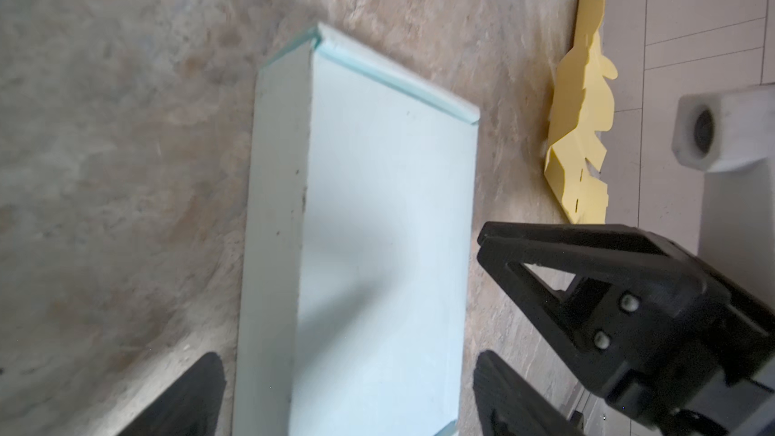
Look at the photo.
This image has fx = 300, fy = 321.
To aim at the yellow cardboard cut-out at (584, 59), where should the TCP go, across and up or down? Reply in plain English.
For the TCP to aim directly at the yellow cardboard cut-out at (584, 59), the required in-plane correction is 8.8 inches to the right and 2.6 inches up.

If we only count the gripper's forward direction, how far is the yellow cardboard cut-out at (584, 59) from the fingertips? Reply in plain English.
The approach depth from the fingertips to the yellow cardboard cut-out at (584, 59) is about 9.3 inches.

